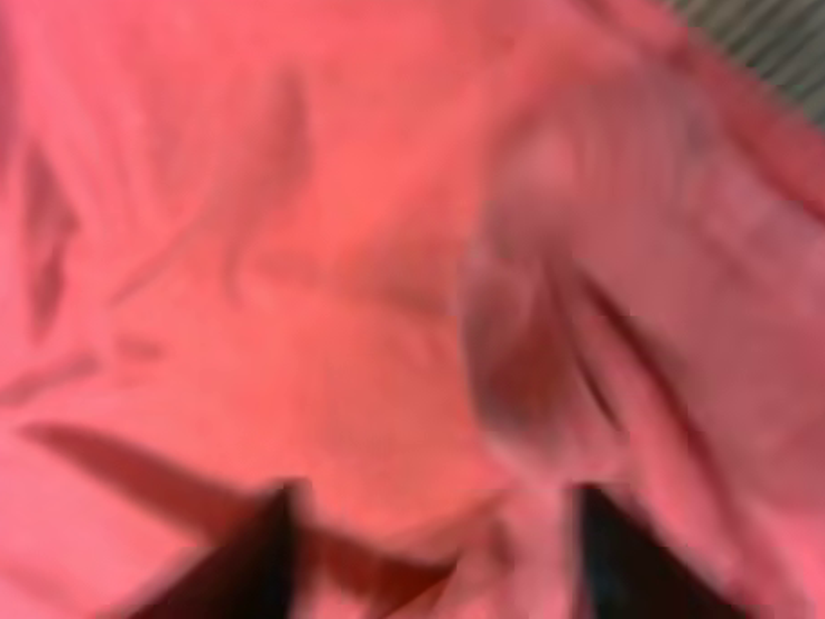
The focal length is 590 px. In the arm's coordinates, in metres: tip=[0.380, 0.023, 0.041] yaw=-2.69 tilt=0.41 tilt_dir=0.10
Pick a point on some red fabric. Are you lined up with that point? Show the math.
Red fabric: pixel (387, 233)
Going straight down, the gripper lands at: (535, 378)
Gap right in the image ≈ -0.039 m
Gap up in the image ≈ 0.031 m
Image right, in the arm's axes = (cos(yaw), sin(yaw)) = (cos(-2.69), sin(-2.69)) = (-0.900, -0.436)
Image up, in the arm's axes = (-sin(yaw), cos(yaw)) = (0.436, -0.900)
Move = gap right × image right + gap up × image up = -0.039 × (-0.900, -0.436) + 0.031 × (0.436, -0.900) = (0.049, -0.011) m
Target = tip + move = (0.380, 0.023) + (0.049, -0.011) = (0.429, 0.012) m
Length of the move = √(0.049² + (-0.011)²) = 0.050 m
Lined up (within 0.02 m)? 0.050 ≥ 0.02, so no
